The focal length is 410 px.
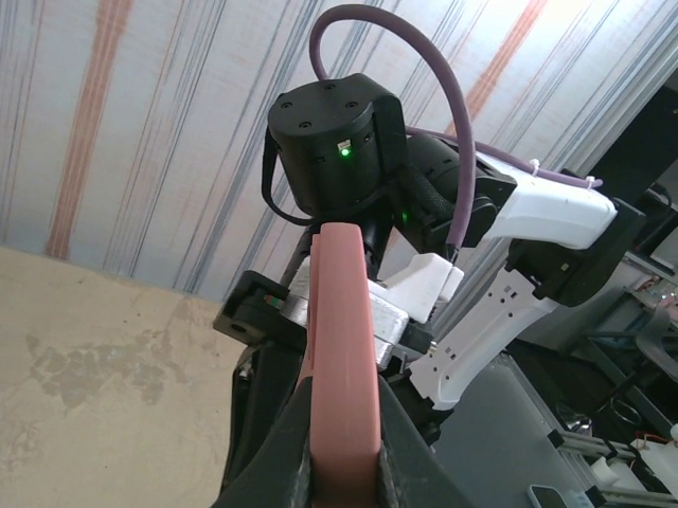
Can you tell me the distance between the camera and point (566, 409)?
2644mm

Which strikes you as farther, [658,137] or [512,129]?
[658,137]

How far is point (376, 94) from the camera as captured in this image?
0.705ft

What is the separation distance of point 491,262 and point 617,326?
317.9 centimetres

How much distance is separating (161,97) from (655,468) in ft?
4.055

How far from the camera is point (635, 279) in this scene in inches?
119.58

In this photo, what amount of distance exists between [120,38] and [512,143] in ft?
2.098

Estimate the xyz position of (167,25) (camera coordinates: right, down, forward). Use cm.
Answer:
(-22.1, -29.9, 54.2)

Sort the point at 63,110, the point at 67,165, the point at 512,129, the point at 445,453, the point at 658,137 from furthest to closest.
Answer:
the point at 658,137 > the point at 512,129 > the point at 445,453 > the point at 67,165 > the point at 63,110

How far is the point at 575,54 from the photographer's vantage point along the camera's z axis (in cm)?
67.2

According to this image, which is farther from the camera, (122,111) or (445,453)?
(445,453)

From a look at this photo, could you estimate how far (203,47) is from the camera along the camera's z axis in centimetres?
56.3

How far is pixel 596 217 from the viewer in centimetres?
38.3

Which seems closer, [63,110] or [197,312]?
[63,110]

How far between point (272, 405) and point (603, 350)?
3.825m

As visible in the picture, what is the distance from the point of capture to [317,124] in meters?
0.211

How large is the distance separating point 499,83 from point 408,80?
0.159 m

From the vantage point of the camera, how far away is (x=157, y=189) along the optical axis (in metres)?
0.656

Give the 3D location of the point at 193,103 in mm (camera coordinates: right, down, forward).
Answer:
(-206, -216, 598)

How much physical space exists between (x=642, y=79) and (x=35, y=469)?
100.2 cm

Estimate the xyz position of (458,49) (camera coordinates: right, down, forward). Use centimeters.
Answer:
(19.0, -31.2, 63.2)

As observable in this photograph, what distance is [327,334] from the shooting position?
8.1cm

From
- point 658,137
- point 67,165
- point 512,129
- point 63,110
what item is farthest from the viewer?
point 658,137
